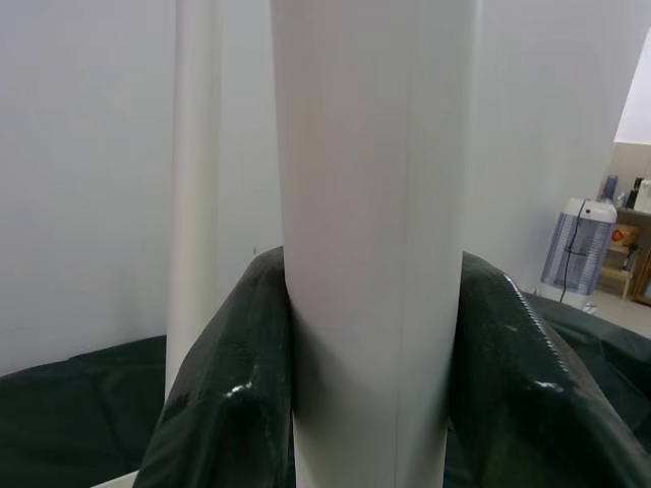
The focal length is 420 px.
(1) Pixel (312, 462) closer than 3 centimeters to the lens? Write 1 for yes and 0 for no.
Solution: 0
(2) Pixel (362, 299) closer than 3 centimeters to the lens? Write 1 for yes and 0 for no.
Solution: 0
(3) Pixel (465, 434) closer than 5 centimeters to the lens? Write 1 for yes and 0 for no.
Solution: 0
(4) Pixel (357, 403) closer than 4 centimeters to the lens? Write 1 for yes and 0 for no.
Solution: 0
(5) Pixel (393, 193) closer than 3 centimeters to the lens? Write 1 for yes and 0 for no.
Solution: 0
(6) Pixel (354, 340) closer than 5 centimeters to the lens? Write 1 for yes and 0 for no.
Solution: 0
